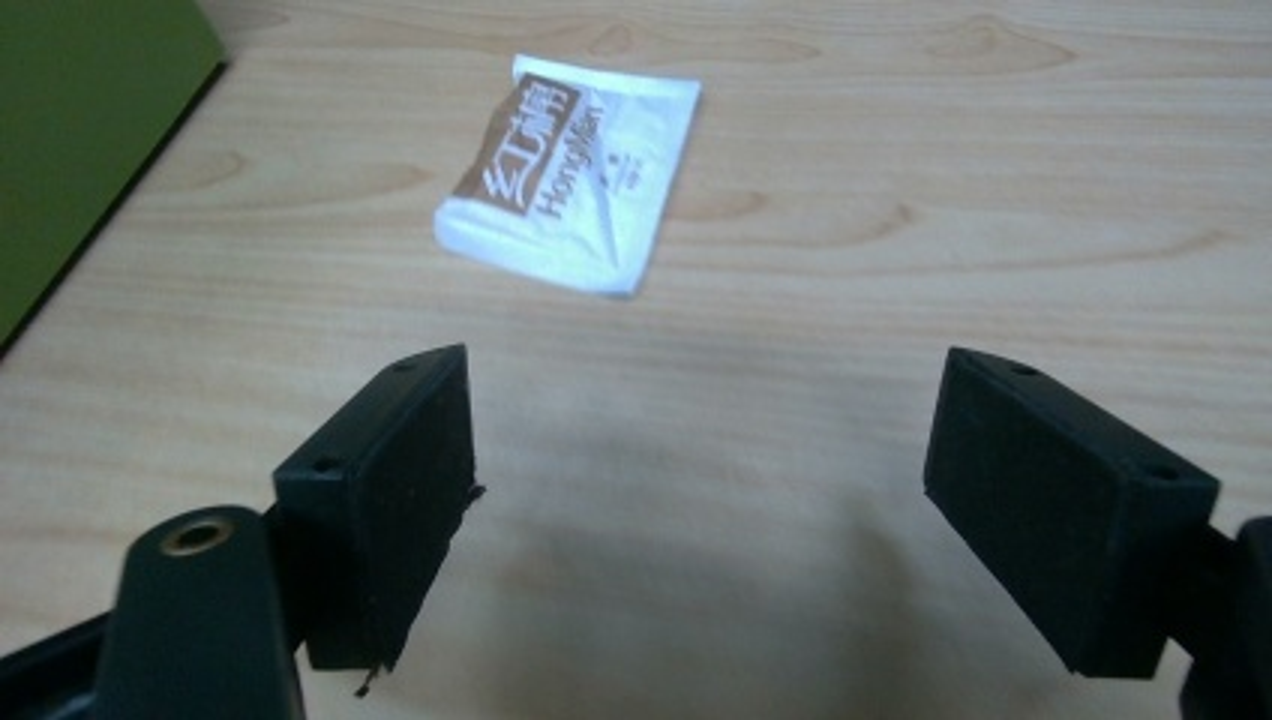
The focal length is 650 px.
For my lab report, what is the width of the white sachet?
4.7 cm.
